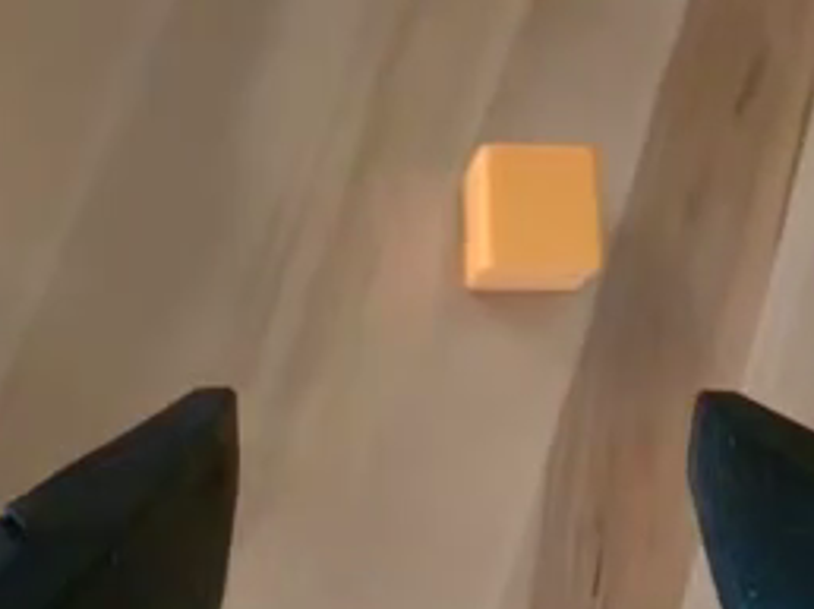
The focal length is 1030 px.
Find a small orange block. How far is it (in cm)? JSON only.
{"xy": [531, 181], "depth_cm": 24.3}
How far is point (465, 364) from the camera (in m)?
0.26
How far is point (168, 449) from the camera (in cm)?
8.8
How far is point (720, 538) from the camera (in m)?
0.10
